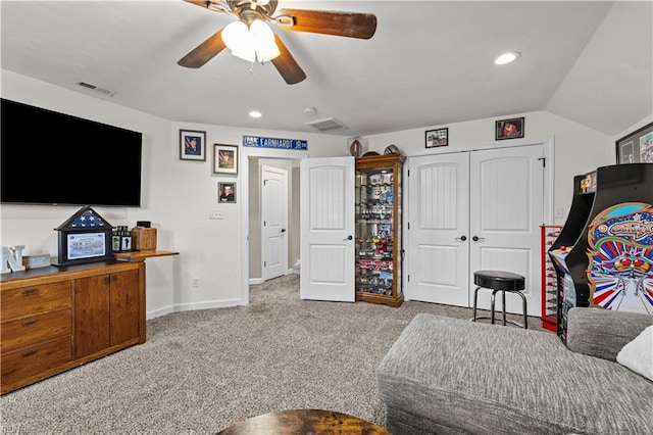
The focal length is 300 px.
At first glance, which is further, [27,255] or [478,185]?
[478,185]

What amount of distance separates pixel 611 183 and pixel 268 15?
220cm

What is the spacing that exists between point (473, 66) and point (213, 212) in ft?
10.8

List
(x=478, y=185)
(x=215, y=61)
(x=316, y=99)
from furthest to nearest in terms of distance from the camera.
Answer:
(x=478, y=185), (x=316, y=99), (x=215, y=61)

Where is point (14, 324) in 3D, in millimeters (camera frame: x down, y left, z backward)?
(725, 2120, -2021)

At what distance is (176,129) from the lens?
3.75 m

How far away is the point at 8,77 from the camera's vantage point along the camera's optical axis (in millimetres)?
2416

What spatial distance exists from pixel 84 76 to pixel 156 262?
2.01m

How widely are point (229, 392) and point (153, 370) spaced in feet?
2.45

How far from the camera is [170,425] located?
1.70 meters

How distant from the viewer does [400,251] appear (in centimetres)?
413

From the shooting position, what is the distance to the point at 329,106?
3.28 meters

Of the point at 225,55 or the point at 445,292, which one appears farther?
the point at 445,292

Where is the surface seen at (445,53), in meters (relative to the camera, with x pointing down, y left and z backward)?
(-1.19, -0.87, -2.16)

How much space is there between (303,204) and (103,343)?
8.70ft

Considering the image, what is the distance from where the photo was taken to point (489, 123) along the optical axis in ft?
12.0

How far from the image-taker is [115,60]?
2271mm

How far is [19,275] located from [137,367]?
107 cm

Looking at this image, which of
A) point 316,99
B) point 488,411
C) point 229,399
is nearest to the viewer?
point 488,411

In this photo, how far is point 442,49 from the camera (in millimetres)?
2107

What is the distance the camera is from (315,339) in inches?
113

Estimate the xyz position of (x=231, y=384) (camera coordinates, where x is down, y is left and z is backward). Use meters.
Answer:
(1.18, 0.67, -2.10)

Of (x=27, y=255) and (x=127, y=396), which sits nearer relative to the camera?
(x=127, y=396)
